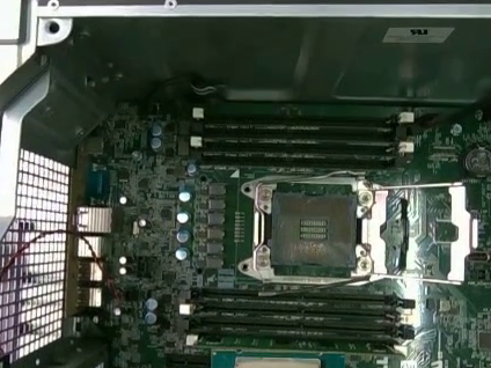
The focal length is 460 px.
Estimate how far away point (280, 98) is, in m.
0.326
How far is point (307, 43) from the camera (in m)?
0.218
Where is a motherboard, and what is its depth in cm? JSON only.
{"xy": [346, 233], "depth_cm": 31.8}
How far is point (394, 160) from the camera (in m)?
0.313
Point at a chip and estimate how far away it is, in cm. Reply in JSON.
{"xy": [313, 228], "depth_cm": 32.1}
